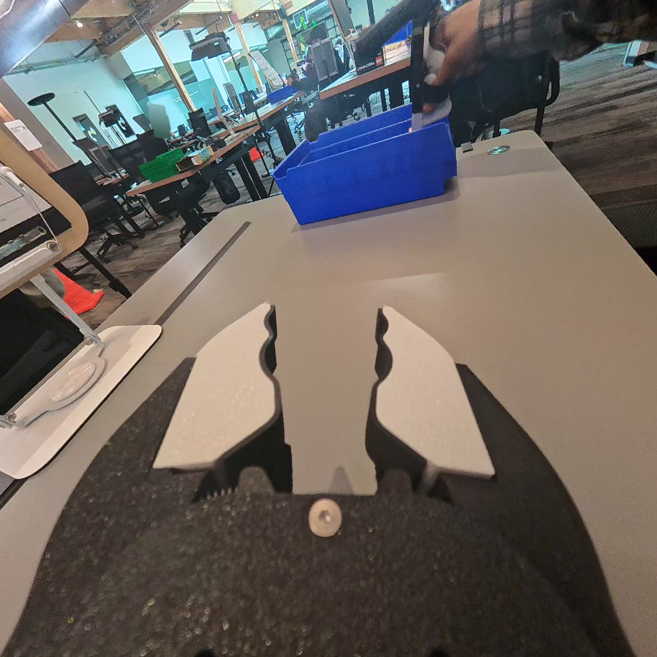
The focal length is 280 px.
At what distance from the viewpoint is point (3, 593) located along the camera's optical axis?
21.5 centimetres

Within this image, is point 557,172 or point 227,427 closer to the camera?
point 227,427

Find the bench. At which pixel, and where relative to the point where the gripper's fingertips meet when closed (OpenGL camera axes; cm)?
(462, 284), offset (14.3, 3.7, -14.8)

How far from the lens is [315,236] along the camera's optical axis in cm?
48.8

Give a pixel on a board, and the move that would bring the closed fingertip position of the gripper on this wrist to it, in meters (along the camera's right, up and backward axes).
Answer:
[42, 220], offset (-0.344, 0.121, -0.190)

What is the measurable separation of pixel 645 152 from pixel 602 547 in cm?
252.1

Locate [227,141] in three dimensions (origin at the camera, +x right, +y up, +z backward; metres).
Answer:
(-0.907, 1.684, -2.482)

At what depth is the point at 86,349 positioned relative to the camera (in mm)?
450

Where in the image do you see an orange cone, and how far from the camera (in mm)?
(76, 295), 2679 mm

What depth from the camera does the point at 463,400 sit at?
3.08 inches

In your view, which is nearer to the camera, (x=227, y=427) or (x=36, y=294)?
(x=227, y=427)

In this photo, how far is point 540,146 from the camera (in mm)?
458

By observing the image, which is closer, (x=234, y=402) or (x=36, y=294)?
(x=234, y=402)

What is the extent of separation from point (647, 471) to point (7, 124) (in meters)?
7.512

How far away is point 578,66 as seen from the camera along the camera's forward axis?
3.169 m

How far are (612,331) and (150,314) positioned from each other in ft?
1.949

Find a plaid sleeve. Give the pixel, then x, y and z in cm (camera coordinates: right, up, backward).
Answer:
(533, 25), at (24.8, 36.7, -33.3)

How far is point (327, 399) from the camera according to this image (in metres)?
0.246

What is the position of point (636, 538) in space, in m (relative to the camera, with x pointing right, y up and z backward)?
(0.150, -0.102, -0.134)

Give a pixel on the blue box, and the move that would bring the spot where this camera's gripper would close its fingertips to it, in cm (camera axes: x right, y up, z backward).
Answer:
(370,184), offset (6.9, 22.6, -30.9)

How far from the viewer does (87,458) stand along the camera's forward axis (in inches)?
11.33

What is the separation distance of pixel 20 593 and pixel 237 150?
300.9 cm
